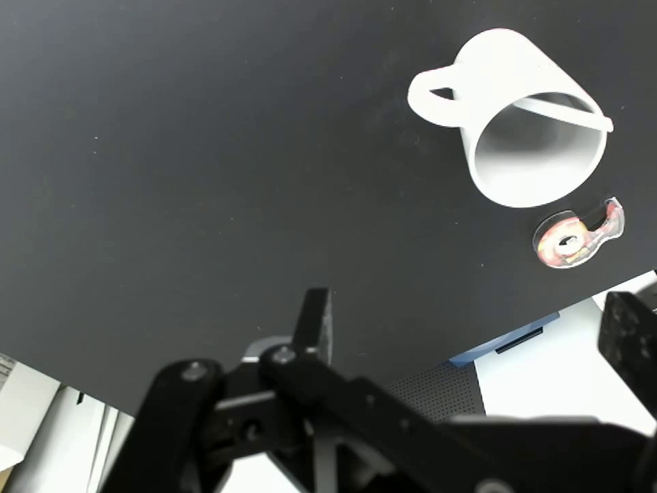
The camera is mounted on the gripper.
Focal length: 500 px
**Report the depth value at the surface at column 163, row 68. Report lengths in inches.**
16.3 in or so.

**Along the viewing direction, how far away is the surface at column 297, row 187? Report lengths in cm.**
Estimated at 48.7 cm.

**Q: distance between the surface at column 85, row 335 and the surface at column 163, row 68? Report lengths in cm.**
Roughly 37.8 cm.

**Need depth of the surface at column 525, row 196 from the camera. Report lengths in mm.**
That's 337 mm.

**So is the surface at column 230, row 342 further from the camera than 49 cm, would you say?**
Yes

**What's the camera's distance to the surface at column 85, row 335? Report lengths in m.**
The surface at column 85, row 335 sits about 0.643 m away.

